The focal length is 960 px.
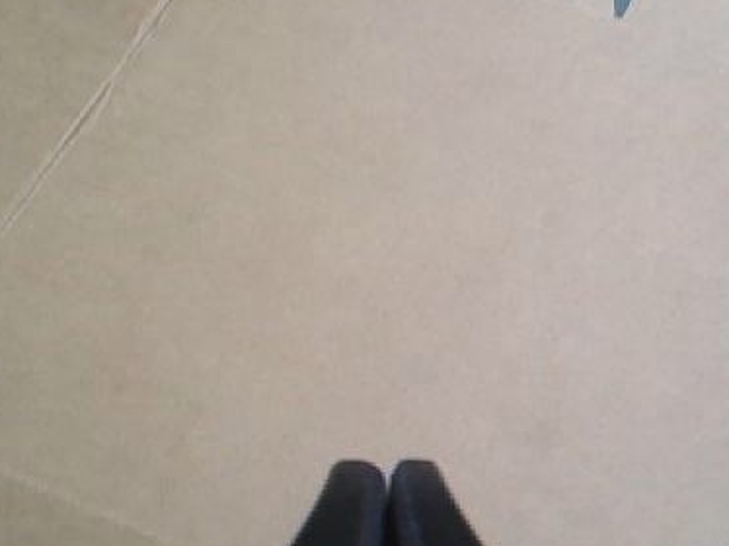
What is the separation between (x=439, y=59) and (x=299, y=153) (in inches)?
2.97

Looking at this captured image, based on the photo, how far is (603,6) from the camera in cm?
41.7

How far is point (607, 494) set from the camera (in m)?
0.309

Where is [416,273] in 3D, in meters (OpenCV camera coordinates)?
(0.019, 0.000, 0.348)

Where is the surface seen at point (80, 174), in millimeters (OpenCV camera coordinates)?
(-106, -37, 364)

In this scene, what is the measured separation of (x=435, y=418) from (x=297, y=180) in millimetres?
107

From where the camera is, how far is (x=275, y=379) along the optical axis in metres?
0.325

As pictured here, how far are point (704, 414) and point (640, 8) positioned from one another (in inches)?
7.34

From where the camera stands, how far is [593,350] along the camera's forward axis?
1.098 feet

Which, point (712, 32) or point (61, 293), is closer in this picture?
point (61, 293)

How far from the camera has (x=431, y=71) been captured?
1.298 ft

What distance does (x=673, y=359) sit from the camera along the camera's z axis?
0.334 metres

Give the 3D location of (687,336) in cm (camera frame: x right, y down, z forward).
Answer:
(11.3, 2.2, 33.8)

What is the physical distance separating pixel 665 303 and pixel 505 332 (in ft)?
0.196

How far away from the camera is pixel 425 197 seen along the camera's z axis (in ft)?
1.196

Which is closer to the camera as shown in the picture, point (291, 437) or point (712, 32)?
point (291, 437)

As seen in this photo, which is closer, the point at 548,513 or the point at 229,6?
the point at 548,513

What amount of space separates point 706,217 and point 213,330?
0.618ft

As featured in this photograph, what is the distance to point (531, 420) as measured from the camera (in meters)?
0.321

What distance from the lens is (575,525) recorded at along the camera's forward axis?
0.304 m

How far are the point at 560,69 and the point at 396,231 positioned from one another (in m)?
0.106
